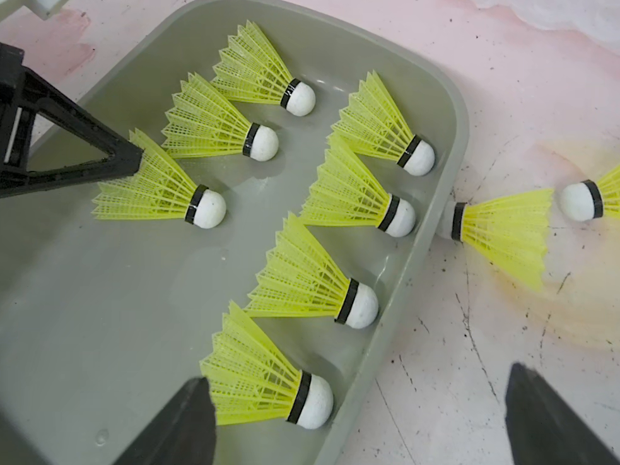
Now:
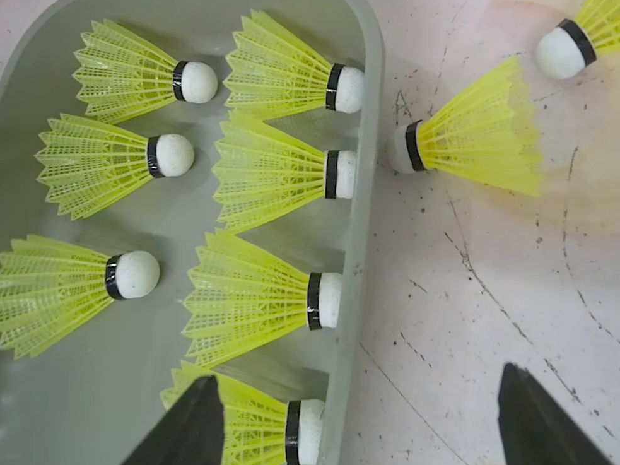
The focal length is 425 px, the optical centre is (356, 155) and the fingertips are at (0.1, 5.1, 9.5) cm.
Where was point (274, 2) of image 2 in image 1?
[389, 72]
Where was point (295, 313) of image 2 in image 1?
[331, 302]
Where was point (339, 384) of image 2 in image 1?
[365, 374]
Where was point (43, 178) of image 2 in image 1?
[169, 113]
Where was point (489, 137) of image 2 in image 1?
[523, 234]
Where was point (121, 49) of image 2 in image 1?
[260, 49]
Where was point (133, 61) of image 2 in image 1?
[264, 61]
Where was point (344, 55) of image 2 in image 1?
[420, 132]
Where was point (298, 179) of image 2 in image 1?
[368, 203]
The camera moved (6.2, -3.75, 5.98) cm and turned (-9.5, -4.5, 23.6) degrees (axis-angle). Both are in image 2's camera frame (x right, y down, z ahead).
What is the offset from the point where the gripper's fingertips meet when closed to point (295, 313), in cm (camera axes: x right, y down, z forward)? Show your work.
Match in image 1: (331, 302)
Lens distortion: small
Without the rotation = (331, 302) rotated by (9.5, 4.5, -23.6) degrees = (409, 220)
Parallax in x = 409 - 295 = 114 px
Pixels from centre = 409 - 356 = 53 px
Depth = (focal length · move right - pixels from centre · move ahead) / parallax = (425 · 6.2 - 53 · 5.98) / 114 = (2635 - 316.94) / 114 = 2318.06 / 114 = 20.3 cm
Right of the camera ≈ -2.9 cm
Down from the camera ≈ 7.1 cm
Offset = (right, down, depth) - fingertips = (-2.9, 7.1, 20.3) - (0.1, 5.1, 9.5) = (-3.0, 2.0, 10.8) cm
If I closed now, would that point be between the fingertips? no
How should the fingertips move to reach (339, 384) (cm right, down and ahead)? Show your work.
Match in image 1: (365, 374)
Lens distortion: small
Without the rotation = (365, 374) rotated by (9.5, 4.5, -23.6) degrees = (465, 268)
Parallax in x = 465 - 339 = 126 px
Pixels from centre = 465 - 356 = 109 px
Depth = (focal length · move right - pixels from centre · move ahead) / parallax = (425 · 6.2 - 109 · 5.98) / 126 = (2635 - 651.82) / 126 = 1983.18 / 126 = 15.7 cm
Right of the camera ≈ -0.6 cm
Down from the camera ≈ 7.8 cm
Offset = (right, down, depth) - fingertips = (-0.6, 7.8, 15.7) - (0.1, 5.1, 9.5) = (-0.7, 2.7, 6.2) cm
If I closed now, would that point be between the fingertips? no
